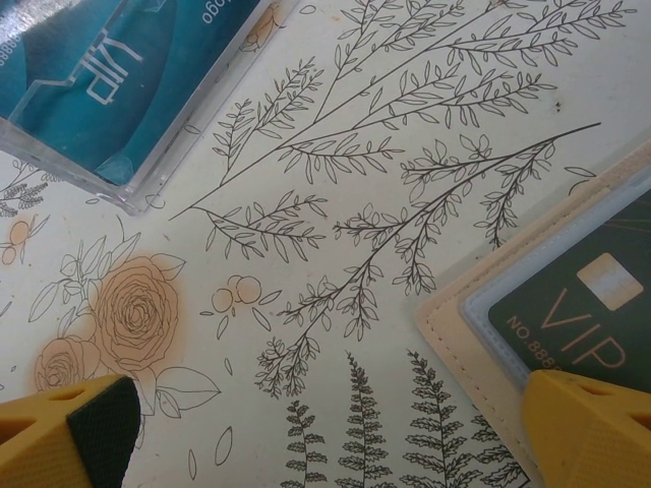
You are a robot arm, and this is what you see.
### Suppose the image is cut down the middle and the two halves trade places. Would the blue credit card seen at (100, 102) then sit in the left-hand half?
No.

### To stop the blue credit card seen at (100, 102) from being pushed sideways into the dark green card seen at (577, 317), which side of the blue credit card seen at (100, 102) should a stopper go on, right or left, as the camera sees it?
Right.

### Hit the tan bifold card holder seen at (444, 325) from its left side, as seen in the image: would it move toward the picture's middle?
No.

